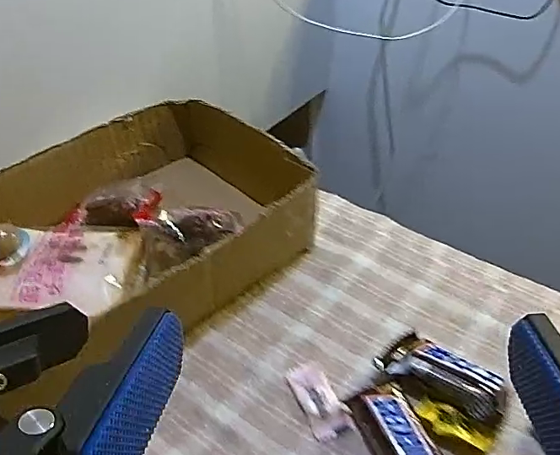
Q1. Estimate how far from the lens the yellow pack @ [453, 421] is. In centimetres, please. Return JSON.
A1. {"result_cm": 25.2}

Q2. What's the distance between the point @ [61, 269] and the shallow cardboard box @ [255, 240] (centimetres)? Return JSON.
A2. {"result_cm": 12.0}

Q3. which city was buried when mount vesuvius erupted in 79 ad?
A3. pompeii was buried, along with nearby towns like herculaneum.

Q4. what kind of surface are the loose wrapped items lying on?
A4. they're on a flat surface covered with a cloth, right by a wall.

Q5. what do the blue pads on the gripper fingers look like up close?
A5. they have a fine, ridged texture all over.

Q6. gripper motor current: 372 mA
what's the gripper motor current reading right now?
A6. 372 mA

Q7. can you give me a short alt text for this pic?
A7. a gripper with blue pads reaches toward a few wrapped snacks beside an open cardboard box.

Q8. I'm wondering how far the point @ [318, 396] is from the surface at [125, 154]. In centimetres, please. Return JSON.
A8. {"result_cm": 24.7}

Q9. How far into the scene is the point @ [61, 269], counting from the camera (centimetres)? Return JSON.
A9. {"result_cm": 29.5}

